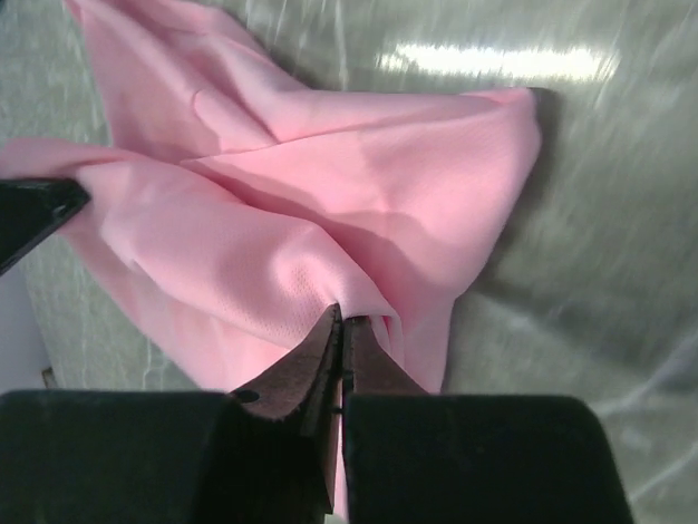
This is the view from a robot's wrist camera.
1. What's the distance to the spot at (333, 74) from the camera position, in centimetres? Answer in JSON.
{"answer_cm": 16.9}
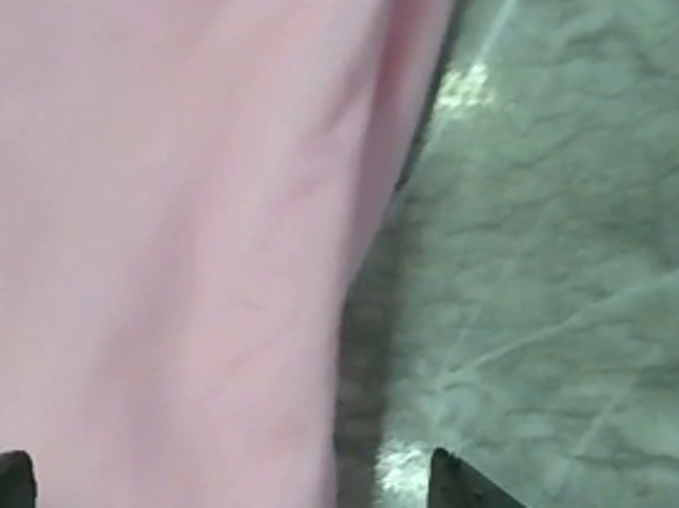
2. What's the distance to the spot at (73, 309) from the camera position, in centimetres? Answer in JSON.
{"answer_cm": 27.3}
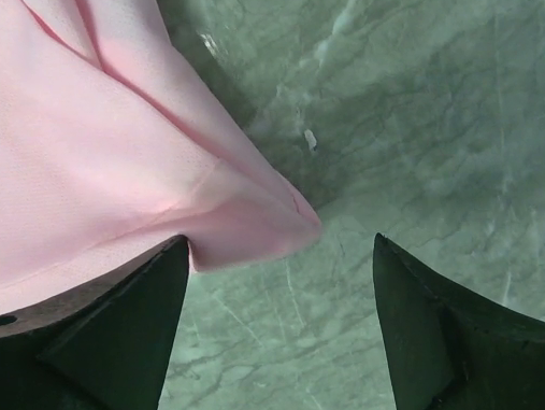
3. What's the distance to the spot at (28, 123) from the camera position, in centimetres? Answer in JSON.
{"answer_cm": 16.0}
